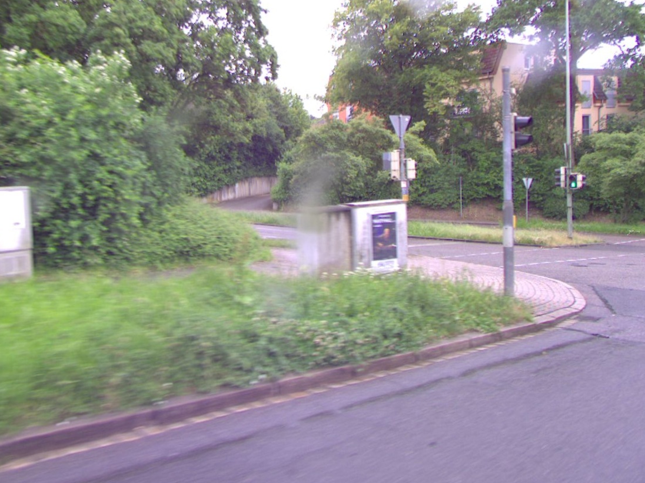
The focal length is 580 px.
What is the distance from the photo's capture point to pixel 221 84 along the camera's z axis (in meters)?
23.5

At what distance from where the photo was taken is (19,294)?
5285 mm

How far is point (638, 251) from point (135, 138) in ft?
59.9

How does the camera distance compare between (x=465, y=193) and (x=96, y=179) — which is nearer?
(x=96, y=179)

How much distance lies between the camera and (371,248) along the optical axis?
8.56m

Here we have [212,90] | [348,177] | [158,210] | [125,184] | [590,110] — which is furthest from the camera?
[590,110]

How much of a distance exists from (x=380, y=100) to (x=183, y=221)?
3704cm

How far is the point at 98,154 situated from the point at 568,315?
7653 millimetres

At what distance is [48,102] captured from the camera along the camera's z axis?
9.12 m

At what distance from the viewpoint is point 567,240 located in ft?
83.4

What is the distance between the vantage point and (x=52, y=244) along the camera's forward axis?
358 inches

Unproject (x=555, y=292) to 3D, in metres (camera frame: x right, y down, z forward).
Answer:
(3.91, 0.81, 10.87)

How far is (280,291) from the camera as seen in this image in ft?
22.6

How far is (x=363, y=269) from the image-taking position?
7.67 meters

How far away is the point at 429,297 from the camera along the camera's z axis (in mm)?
7293

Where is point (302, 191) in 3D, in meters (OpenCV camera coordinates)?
(-1.56, -3.67, 44.88)

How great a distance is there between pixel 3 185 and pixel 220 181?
130ft

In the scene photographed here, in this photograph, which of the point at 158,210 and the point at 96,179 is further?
the point at 158,210

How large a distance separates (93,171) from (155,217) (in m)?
2.18

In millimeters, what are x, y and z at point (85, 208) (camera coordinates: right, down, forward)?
(-4214, -559, 9907)

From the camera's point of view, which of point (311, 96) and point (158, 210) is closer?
point (158, 210)

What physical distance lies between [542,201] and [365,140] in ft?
59.4

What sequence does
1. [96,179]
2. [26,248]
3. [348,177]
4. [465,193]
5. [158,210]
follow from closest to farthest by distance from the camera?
1. [26,248]
2. [96,179]
3. [158,210]
4. [348,177]
5. [465,193]
